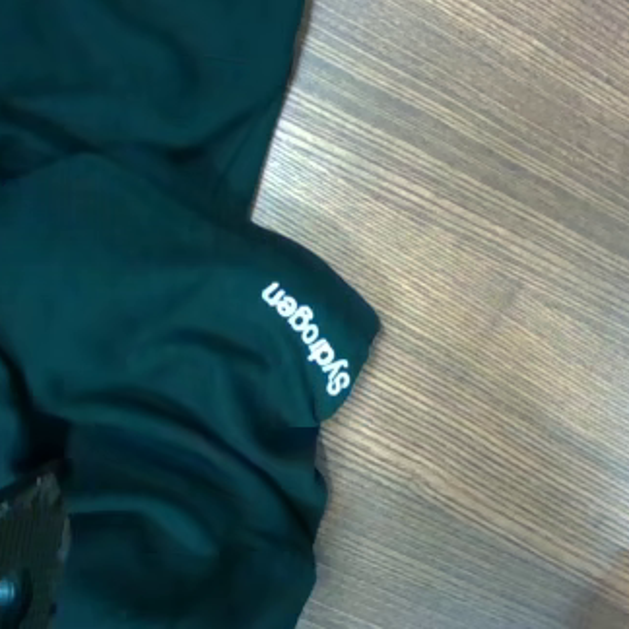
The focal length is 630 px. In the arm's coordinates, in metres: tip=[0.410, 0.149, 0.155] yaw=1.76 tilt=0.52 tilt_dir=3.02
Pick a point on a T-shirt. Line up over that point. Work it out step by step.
T-shirt: at (32, 301)
Spot straight below the gripper: (308, 386)
Error right in the image ≈ -0.089 m
Error up in the image ≈ 0.030 m
Image right, in the arm's axes = (cos(yaw), sin(yaw)) = (cos(1.76), sin(1.76)) = (-0.188, 0.982)
Image up, in the arm's axes = (-sin(yaw), cos(yaw)) = (-0.982, -0.188)
Move = error right · image right + error up · image up = -0.089 · (-0.188, 0.982) + 0.030 · (-0.982, -0.188) = (-0.013, -0.093) m
Goal = tip + move = (0.410, 0.149) + (-0.013, -0.093) = (0.397, 0.056) m
Length of the move = √((-0.013)² + (-0.093)²) = 0.094 m
Lined up already (within 0.02 m)? 0.094 ≥ 0.02, so no
